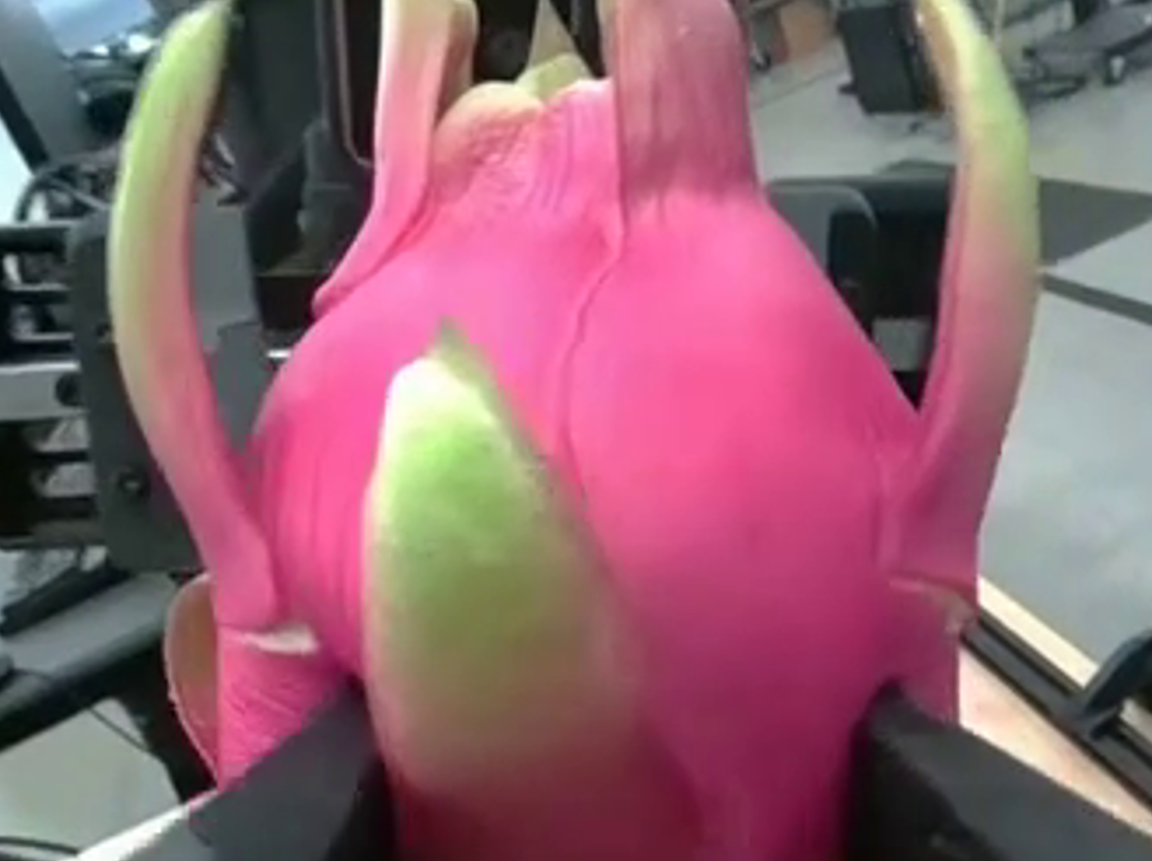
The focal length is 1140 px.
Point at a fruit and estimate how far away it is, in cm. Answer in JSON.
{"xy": [572, 453], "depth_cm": 8.7}
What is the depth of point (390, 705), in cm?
8.9
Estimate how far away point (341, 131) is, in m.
0.253
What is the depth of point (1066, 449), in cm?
243.9
